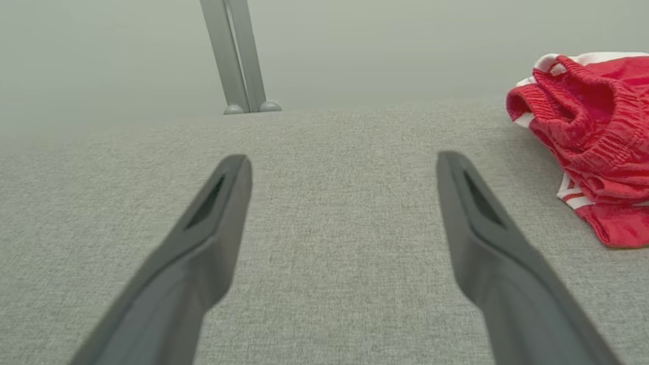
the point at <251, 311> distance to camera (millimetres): 264
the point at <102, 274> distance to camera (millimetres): 299
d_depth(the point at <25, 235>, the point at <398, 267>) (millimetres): 65
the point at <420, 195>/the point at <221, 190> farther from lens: point at <420, 195>
